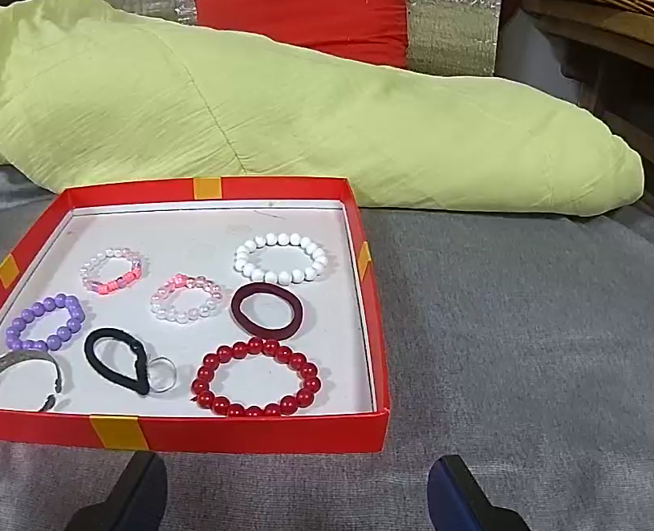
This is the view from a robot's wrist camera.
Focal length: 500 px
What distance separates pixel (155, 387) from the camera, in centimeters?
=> 25.8cm.
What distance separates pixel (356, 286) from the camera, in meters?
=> 0.344m.
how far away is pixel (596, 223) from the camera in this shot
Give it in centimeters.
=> 47.2cm.
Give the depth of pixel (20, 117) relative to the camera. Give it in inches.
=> 16.7in.
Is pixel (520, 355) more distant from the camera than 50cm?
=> No.
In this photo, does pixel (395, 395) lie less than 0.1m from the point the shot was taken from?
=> No.
